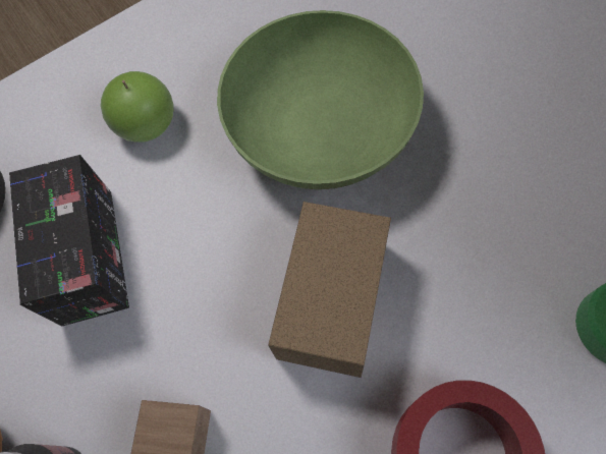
Is the distance from the camera to the box at (330, 289) smaller than the distance from the camera to the bowl at (320, 99)? Reply YES or NO.
Answer: YES
I'd like the distance from the camera to the spot at pixel (244, 104).
Answer: 586 mm
From this vantage point, how far off is the spot at pixel (355, 309)?
Answer: 457 mm
Can you tell me which is farther away, the spot at pixel (59, 60) or the spot at pixel (71, 316)?
Answer: the spot at pixel (59, 60)
For this image, determine the depth of the spot at pixel (320, 278).
Answer: 469 mm
Depth to the spot at pixel (518, 355), please.
Answer: 502 mm
